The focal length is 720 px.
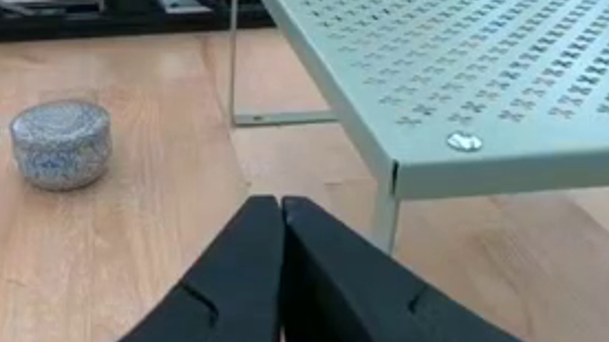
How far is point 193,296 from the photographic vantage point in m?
0.073

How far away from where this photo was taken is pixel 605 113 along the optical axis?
0.743ft

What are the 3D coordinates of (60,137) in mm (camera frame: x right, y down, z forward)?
(-145, -19, 410)

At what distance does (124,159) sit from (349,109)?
27.2 cm

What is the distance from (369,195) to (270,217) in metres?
0.350

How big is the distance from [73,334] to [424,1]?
220 millimetres

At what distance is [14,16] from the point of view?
65.3cm

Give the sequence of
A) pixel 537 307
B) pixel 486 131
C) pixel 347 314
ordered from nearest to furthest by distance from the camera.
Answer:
pixel 347 314 → pixel 486 131 → pixel 537 307

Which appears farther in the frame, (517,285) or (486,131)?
(517,285)

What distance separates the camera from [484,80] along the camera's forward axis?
24.6 cm

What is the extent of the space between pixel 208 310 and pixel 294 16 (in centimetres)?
25.0

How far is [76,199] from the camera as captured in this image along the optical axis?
0.424m

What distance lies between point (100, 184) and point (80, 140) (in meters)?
0.039

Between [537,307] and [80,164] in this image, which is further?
[80,164]

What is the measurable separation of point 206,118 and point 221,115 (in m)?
0.012

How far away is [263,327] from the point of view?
0.221ft

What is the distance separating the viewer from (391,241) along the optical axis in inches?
8.42

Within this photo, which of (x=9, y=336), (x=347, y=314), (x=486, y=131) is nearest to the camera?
(x=347, y=314)

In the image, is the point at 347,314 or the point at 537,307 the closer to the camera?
the point at 347,314

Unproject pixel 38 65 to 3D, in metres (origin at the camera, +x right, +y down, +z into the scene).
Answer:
(-0.237, -0.094, 0.608)

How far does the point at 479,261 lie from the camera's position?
1.292ft

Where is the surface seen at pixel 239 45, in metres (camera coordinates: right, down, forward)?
(-0.063, -0.120, 0.672)

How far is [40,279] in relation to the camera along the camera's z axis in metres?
0.356
